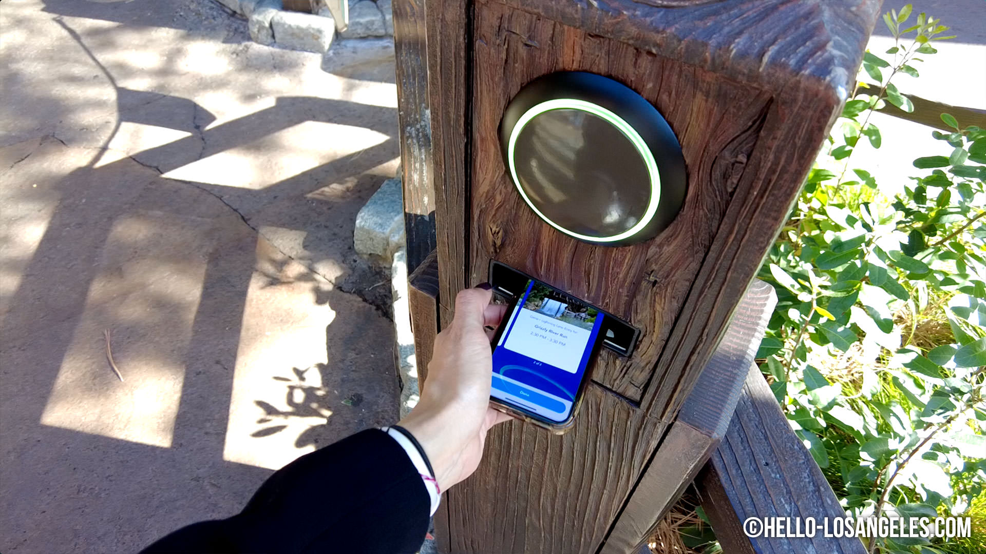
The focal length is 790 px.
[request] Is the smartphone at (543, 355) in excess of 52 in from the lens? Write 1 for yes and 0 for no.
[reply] 0
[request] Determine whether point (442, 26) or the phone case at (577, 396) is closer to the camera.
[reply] point (442, 26)
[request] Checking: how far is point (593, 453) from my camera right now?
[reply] approximately 87.7 cm
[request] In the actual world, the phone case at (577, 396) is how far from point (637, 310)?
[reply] approximately 10.7 cm
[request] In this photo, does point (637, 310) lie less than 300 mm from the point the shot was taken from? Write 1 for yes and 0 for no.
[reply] 0
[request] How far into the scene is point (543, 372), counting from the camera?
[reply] approximately 76.4 cm
